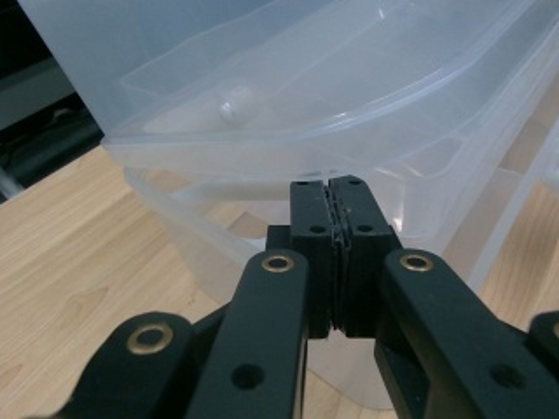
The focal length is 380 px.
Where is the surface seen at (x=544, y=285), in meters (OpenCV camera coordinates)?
(0.164, 0.047, 0.226)

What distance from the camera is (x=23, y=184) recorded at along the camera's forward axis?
1.560 metres

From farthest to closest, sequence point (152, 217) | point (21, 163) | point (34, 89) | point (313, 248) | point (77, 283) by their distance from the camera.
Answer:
point (21, 163) → point (34, 89) → point (152, 217) → point (77, 283) → point (313, 248)

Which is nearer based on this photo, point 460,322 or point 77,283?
point 460,322

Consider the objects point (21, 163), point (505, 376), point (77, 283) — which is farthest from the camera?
point (21, 163)

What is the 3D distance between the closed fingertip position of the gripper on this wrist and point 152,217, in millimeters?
248

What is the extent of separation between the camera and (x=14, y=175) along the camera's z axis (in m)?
1.614

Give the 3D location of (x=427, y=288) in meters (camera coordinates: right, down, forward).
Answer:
(0.027, 0.014, 0.068)

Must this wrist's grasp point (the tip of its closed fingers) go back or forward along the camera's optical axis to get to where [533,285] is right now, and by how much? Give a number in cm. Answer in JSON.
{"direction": "forward", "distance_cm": 11.6}

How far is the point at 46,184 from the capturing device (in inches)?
15.22

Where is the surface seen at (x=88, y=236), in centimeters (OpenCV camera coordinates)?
(-15.9, 2.2, 32.2)

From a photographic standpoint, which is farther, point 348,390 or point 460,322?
point 348,390

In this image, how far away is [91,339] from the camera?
25.1cm

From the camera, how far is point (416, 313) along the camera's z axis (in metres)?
0.062

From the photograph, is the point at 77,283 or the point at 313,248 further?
the point at 77,283

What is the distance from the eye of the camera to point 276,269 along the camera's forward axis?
0.247 feet

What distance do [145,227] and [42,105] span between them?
1474 mm

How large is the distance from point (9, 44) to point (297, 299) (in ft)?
6.444

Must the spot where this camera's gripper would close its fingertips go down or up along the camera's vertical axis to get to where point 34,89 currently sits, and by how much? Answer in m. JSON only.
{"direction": "up", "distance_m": 0.445}

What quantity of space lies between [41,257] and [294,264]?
0.307 meters

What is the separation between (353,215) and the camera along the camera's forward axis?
0.300 feet

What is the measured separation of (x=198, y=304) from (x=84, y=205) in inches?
6.71

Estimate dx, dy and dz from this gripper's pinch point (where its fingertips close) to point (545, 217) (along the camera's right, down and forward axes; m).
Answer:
(0.176, 0.004, 0.151)

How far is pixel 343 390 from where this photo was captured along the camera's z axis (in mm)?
203

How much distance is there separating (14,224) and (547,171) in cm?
40.3

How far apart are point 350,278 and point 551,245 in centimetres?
23.1

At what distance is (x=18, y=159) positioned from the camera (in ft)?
5.569
